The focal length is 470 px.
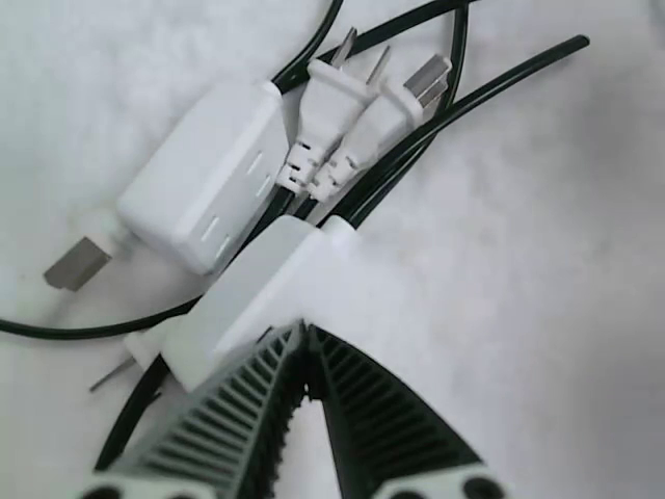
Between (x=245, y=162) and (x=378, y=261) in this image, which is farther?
(x=378, y=261)

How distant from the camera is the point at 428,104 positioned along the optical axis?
0.145 m

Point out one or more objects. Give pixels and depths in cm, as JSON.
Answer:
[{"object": "white plug block", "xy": [250, 306], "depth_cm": 10.9}, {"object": "white adapter", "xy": [203, 176], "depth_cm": 11.2}]

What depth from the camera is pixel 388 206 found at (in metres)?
0.143

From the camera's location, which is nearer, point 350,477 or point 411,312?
point 350,477

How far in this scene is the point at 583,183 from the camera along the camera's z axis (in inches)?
5.51

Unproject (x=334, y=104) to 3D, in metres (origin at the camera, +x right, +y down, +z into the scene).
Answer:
(0.001, -0.042, 0.136)

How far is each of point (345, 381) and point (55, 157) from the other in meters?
0.122

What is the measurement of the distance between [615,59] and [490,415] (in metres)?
0.115

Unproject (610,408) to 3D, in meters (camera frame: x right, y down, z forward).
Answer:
(0.077, 0.043, 0.129)

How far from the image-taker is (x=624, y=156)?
0.141 m

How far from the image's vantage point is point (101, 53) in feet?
0.520

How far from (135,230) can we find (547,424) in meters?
0.120

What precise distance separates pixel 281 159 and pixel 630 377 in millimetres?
116

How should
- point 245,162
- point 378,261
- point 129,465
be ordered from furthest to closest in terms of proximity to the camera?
point 378,261 > point 245,162 > point 129,465

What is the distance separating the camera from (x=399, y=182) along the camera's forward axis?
0.471 feet

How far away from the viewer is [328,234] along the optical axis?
0.392 feet

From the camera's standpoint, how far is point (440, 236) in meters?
0.140
